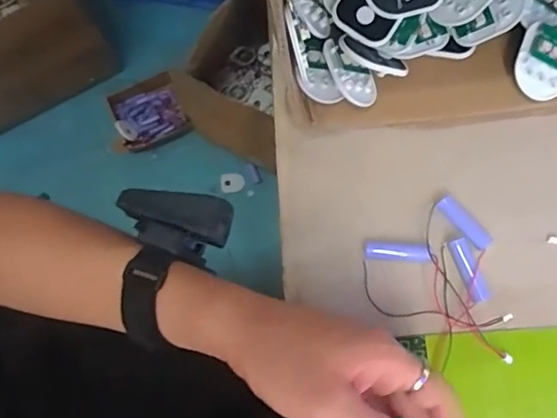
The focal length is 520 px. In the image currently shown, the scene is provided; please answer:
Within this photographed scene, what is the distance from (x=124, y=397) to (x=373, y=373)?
28.0cm

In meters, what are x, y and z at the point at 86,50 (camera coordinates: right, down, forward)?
(-0.413, -0.341, 1.127)

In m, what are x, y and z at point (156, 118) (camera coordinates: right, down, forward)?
(-0.295, -0.219, 1.257)

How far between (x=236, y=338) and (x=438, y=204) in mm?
201

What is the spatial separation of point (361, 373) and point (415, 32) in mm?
268

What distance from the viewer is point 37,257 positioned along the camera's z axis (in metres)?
0.34

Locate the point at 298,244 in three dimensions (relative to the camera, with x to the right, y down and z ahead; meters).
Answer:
(0.017, 0.029, 0.417)

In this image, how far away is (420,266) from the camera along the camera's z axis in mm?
391

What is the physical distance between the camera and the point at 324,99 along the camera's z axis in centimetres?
42.0

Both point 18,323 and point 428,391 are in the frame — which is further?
point 18,323

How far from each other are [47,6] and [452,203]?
3.129 feet

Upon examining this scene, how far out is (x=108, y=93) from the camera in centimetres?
127.9

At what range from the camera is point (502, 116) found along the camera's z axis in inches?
16.52

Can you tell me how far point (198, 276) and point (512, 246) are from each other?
0.24 metres

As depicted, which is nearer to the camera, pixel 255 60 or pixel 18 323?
pixel 18 323

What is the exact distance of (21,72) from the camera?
112.5 centimetres

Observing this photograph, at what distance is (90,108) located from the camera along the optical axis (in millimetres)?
1310

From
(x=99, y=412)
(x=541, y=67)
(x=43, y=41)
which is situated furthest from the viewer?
(x=43, y=41)

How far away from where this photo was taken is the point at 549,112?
0.41 meters

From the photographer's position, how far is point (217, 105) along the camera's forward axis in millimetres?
1281

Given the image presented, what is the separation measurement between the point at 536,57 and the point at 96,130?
117.6cm

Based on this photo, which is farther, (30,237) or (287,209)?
(287,209)

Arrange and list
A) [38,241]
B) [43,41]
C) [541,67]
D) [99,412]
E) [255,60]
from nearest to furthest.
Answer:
[38,241]
[541,67]
[99,412]
[43,41]
[255,60]
